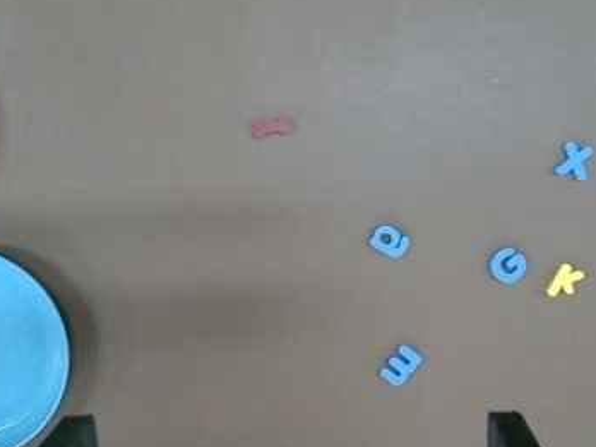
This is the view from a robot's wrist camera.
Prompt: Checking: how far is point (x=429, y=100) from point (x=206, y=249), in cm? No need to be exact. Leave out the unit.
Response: 24

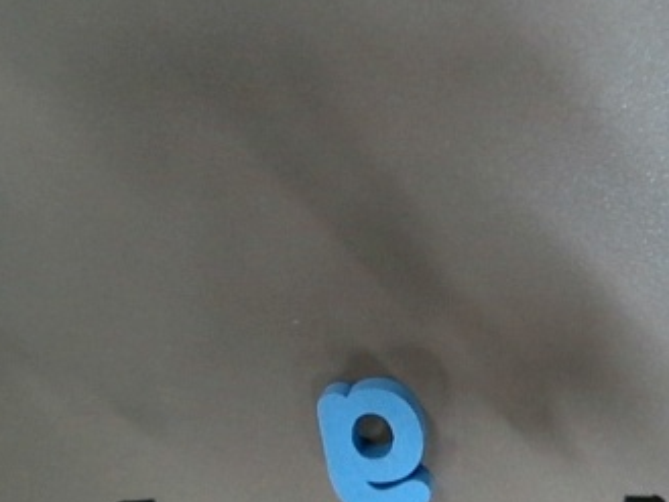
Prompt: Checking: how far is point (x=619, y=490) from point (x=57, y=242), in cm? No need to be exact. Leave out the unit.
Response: 15

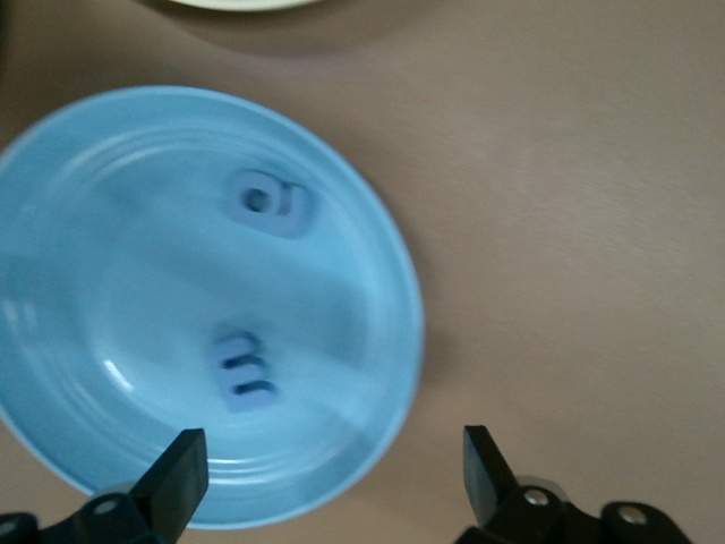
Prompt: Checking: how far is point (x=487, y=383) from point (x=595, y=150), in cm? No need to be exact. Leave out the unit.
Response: 12

